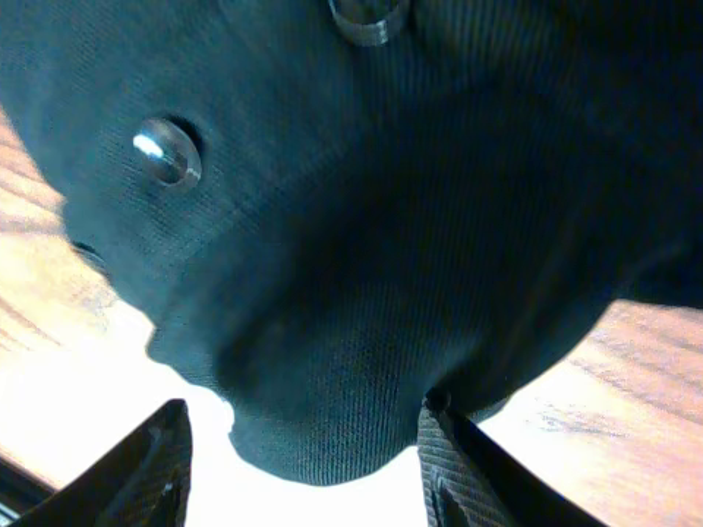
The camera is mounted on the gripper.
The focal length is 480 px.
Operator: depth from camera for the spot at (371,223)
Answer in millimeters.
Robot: Estimated at 121 millimeters.
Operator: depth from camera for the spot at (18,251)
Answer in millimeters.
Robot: Estimated at 198 millimeters.
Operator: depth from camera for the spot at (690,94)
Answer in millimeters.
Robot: Estimated at 104 millimeters.
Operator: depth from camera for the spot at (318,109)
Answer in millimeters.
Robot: Estimated at 118 millimeters.
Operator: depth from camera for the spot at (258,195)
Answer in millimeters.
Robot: Estimated at 127 millimeters.
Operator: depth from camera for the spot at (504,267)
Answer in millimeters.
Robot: Estimated at 119 millimeters.
